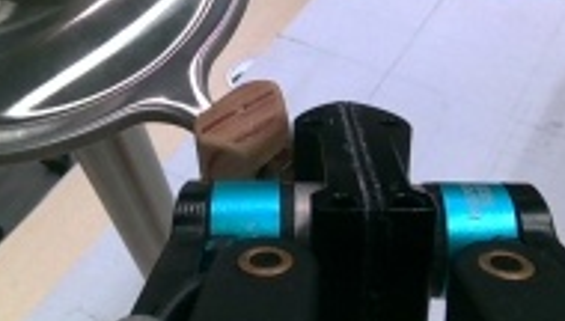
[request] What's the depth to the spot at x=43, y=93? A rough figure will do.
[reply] around 11 centimetres
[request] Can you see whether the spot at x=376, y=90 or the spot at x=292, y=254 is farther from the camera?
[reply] the spot at x=376, y=90
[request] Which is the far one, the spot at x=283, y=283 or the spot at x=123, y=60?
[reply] the spot at x=123, y=60
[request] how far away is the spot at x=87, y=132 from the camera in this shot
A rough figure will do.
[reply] around 11 centimetres
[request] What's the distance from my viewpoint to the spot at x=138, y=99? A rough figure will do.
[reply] around 11 centimetres
